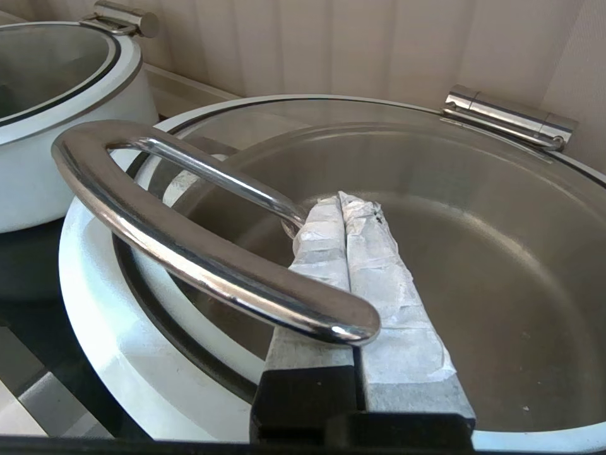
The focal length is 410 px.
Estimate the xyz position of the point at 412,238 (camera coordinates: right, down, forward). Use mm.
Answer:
(93, 10, 345)

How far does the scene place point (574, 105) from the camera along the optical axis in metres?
0.359

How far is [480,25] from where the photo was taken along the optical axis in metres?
0.371

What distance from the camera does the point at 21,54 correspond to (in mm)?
573

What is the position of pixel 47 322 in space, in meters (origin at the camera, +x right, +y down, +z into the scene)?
(-0.231, 0.086, 0.367)

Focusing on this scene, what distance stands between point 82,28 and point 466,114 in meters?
0.516

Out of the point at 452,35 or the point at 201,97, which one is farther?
the point at 201,97

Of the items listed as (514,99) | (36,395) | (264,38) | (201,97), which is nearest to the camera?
(36,395)

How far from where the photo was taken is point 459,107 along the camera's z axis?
0.384 metres

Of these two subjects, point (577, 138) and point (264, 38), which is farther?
point (264, 38)

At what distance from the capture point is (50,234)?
45.2cm

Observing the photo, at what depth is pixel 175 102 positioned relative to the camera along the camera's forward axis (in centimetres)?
63.3

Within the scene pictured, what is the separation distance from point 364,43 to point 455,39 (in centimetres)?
10.2

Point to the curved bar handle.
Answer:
[188, 246]

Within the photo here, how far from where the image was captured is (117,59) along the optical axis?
1.598 ft

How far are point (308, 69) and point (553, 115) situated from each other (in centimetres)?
28.5

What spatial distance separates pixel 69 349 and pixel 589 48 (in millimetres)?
503

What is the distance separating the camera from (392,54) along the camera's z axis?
437 mm
